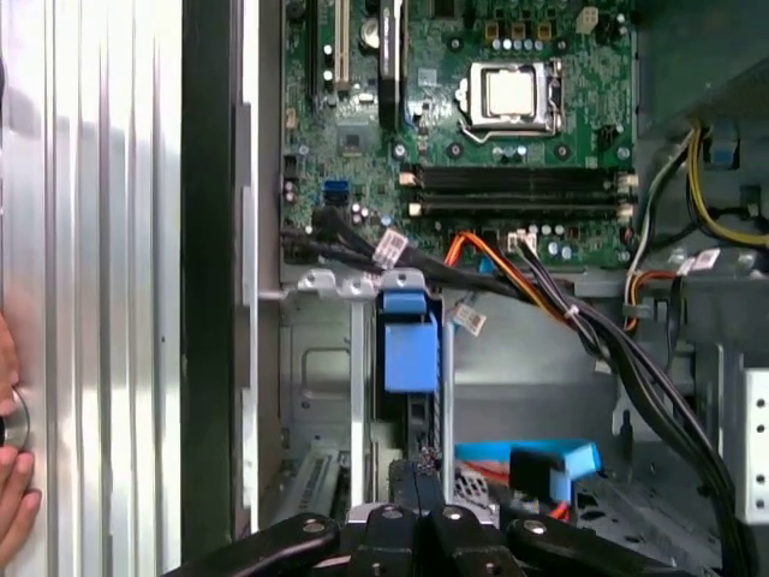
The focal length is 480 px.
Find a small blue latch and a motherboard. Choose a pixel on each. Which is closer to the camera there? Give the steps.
Small blue latch: pixel (412, 345), depth ≈ 19.0 cm
Motherboard: pixel (441, 119), depth ≈ 33.1 cm
Depths: 19.0 < 33.1
Answer: small blue latch
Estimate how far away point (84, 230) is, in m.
0.348
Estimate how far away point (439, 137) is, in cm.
33.1
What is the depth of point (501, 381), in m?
0.349
